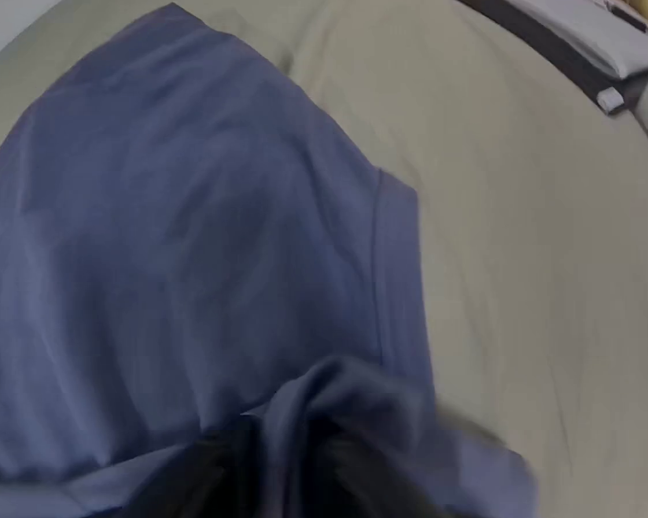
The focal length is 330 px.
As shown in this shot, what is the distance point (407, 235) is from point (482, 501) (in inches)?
4.75

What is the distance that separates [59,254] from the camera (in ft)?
0.481

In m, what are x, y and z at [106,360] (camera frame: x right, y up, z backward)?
(-0.107, -0.050, -0.133)

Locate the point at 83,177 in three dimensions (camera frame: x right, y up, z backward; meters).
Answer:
(-0.149, 0.055, -0.166)

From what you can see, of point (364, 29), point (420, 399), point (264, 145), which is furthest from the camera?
point (364, 29)

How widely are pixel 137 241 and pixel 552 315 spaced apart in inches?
7.82

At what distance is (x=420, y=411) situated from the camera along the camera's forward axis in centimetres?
11.3

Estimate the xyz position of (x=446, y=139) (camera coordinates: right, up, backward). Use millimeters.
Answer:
(61, 58, -150)

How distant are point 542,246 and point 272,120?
0.478ft

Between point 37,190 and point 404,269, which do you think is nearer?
point 404,269

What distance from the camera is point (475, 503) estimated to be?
0.105 metres

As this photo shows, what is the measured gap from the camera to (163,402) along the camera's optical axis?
0.129 metres

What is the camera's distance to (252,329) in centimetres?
13.5

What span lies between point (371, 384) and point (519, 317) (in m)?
0.067

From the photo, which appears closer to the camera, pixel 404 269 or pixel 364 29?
pixel 404 269

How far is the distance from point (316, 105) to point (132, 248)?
12.3 centimetres

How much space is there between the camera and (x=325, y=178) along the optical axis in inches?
6.01

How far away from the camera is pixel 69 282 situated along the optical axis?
0.142 m

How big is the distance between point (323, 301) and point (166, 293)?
7.5 centimetres

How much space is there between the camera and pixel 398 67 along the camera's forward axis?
170 mm

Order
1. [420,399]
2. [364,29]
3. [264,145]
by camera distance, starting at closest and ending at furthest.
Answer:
[420,399] < [264,145] < [364,29]

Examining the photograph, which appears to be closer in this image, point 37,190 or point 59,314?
point 59,314

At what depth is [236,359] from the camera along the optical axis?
131mm
